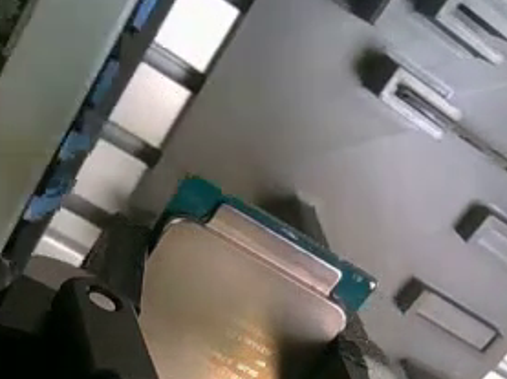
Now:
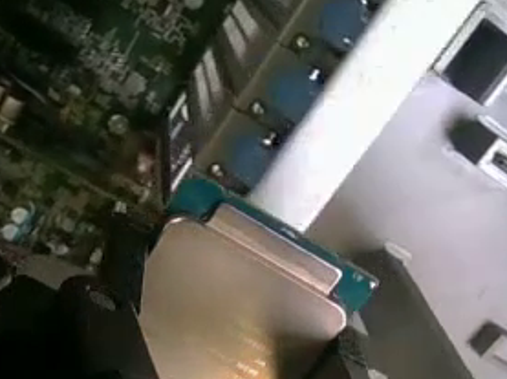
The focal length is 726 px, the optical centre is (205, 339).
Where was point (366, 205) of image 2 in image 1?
[273, 148]
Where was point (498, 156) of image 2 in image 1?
[402, 88]
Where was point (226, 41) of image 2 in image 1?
out of view
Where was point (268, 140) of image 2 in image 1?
hidden
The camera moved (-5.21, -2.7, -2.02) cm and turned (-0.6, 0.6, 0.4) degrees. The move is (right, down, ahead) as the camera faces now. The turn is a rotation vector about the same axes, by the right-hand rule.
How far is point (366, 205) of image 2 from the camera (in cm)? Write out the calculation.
Same point in image 1: (273, 148)
Lens distortion: small
Corrected for the turn = (273, 148) rotated by (0.6, -0.6, -0.4) degrees = (264, 140)
Parallax in x = 264 - 366 = -102 px
Pixels from centre = 264 - 205 = 59 px
Depth = (focal length * move right - pixels from centre * move ahead) / parallax = (726 * (-5.21) - 59 * (-2.02)) / (-102) = (-3782.46 - (-119.18)) / (-102) = -3663.28 / (-102) = 35.9 cm
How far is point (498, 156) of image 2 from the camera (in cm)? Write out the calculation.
Same point in image 1: (402, 88)
Lens distortion: small
Corrected for the turn = (402, 88) rotated by (0.6, -0.6, -0.4) degrees = (393, 79)
Parallax in x = 393 - 498 = -105 px
Pixels from centre = 393 - 205 = 188 px
Depth = (focal length * move right - pixels from centre * move ahead) / parallax = (726 * (-5.21) - 188 * (-2.02)) / (-105) = (-3782.46 - (-379.76)) / (-105) = -3402.7 / (-105) = 32.4 cm
